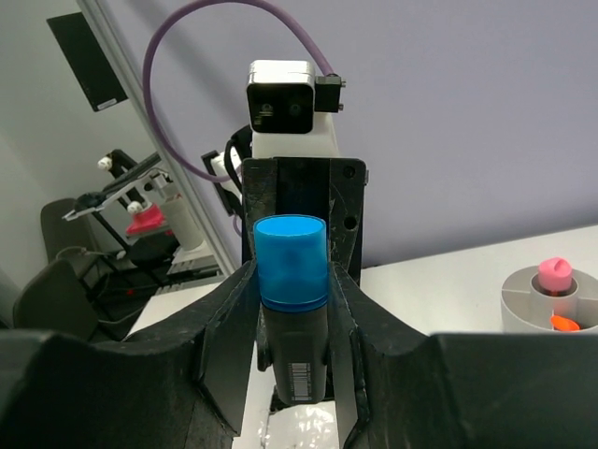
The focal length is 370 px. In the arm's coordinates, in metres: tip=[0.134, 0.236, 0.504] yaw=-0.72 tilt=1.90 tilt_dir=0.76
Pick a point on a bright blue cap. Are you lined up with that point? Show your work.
Bright blue cap: at (291, 253)
Going straight down, the gripper lands at: (292, 269)
Offset right in the picture ≈ 0.005 m
Offset up in the picture ≈ -0.013 m, ignoring height (the point only appears above the landing spot because of the viewpoint)
Picture right, in the arm's axes = (cos(yaw), sin(yaw)) = (cos(-0.72), sin(-0.72)) = (0.752, -0.659)
Picture up, in the arm's axes = (-sin(yaw), cos(yaw)) = (0.659, 0.752)
Move = offset right * picture right + offset up * picture up = 0.005 * (0.752, -0.659) + (-0.013) * (0.659, 0.752) = (-0.005, -0.013) m
Goal = tip + move = (0.134, 0.236) + (-0.005, -0.013) = (0.129, 0.223) m
Length of the move = sqrt((-0.005)^2 + (-0.013)^2) = 0.014 m
Lined up (within 0.02 m)? 0.014 < 0.02, so yes
